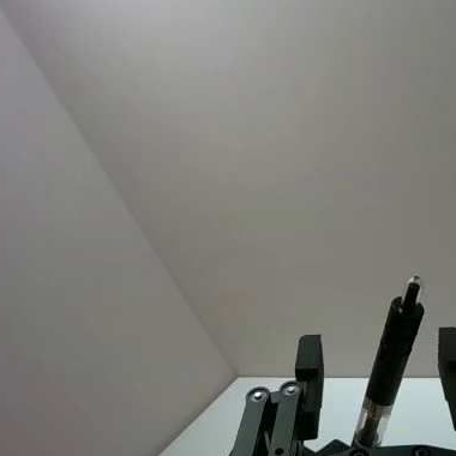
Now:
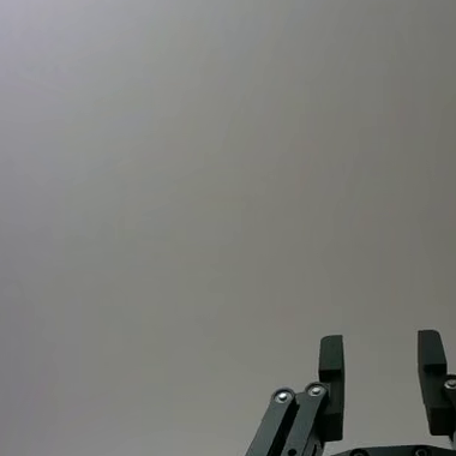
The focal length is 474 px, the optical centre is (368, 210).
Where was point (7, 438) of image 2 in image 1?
[264, 345]
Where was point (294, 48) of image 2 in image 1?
[454, 4]
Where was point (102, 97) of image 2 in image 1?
[288, 79]
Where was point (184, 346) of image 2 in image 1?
[388, 273]
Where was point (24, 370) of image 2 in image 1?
[267, 298]
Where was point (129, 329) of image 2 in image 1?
[341, 263]
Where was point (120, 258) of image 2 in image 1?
[325, 209]
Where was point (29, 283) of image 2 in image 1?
[258, 235]
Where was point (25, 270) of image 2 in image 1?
[253, 225]
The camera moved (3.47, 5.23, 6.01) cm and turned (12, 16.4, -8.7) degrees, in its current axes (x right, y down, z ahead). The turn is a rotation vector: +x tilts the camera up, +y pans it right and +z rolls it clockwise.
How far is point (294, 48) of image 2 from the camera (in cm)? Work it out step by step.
Same point in image 1: (454, 4)
Lens distortion: small
Without the rotation = (454, 4) rotated by (-12, -16.4, 8.7) degrees = (337, 120)
Parallax in y = 120 - 48 = 72 px
Pixels from centre = 120 - 210 = -90 px
Depth = (focal length · move down - pixels from centre · move ahead) / parallax = (474 · 5.23 - (-90) · 6.01) / 72 = (2479.02 - (-540.9)) / 72 = 3019.92 / 72 = 41.9 cm
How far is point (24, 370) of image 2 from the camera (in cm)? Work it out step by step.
Same point in image 1: (267, 298)
Lens distortion: too large to triangulate
Estimated depth ≈ 62.9 cm
